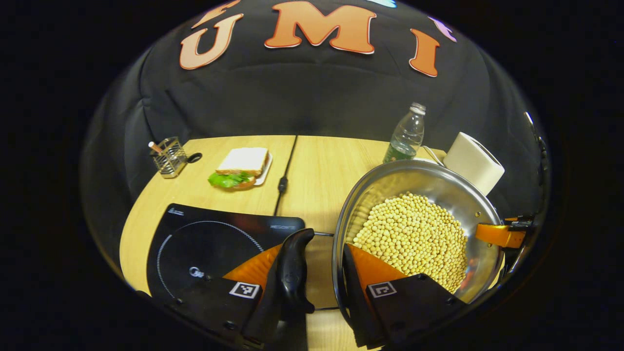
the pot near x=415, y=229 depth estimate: 170 mm.
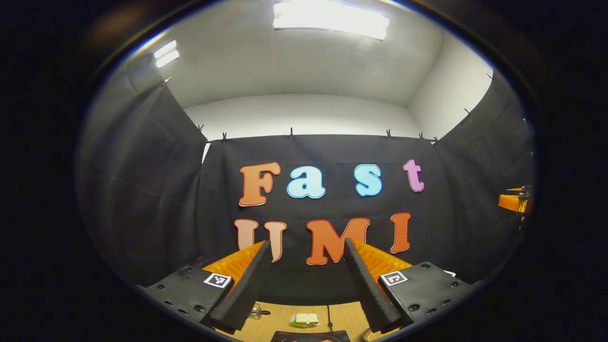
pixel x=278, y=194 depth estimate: 821 mm.
